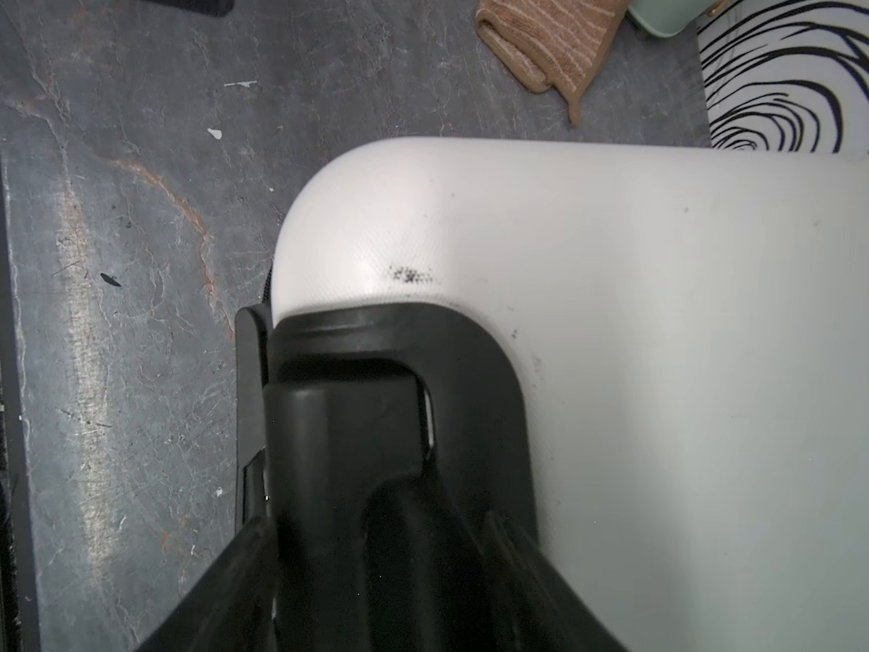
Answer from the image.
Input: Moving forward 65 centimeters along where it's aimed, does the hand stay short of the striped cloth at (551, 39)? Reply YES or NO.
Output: NO
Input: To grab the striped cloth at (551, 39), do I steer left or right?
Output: Right!
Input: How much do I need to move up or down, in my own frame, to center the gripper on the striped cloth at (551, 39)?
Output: It's 16.3 centimeters up.
